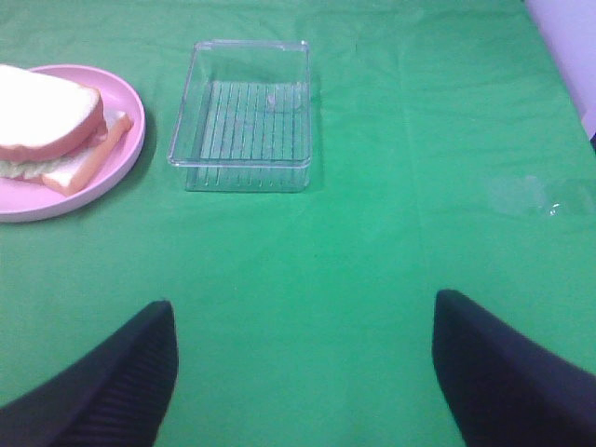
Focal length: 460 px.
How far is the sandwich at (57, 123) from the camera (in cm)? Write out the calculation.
Physical size ≈ 10.8 cm
Endpoints: (40, 183), (70, 81)
Size in the image = √((70 − 40)² + (183 − 81)²) = 106 px
Depth = focal length × physical size ÷ size in the image = 460 × 10.8 ÷ 106 = 46.9 cm
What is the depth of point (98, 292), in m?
0.388
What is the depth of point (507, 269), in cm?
41.1
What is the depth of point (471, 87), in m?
0.570
